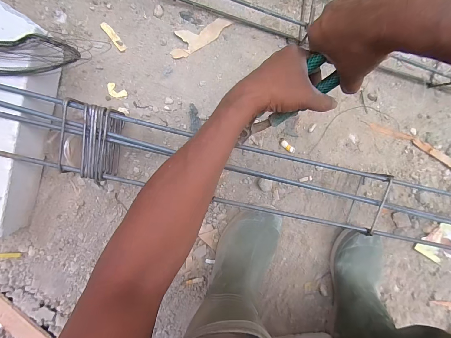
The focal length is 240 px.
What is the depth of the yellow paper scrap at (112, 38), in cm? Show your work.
Endpoints: (102, 22), (124, 51)
Physical span ≈ 7.0 cm
Span in the image = √((124 − 102)² + (51 − 22)²) = 36 px
Distance = focal length × physical span ÷ span in the image = 240 × 7.0 ÷ 36 = 46.7 cm
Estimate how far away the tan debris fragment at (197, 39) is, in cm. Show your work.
Endpoints: (171, 56), (232, 23)
Physical span ≈ 13.5 cm
Span in the image = √((232 − 171)² + (56 − 23)²) = 69 px
Distance = focal length × physical span ÷ span in the image = 240 × 13.5 ÷ 69 = 47.0 cm
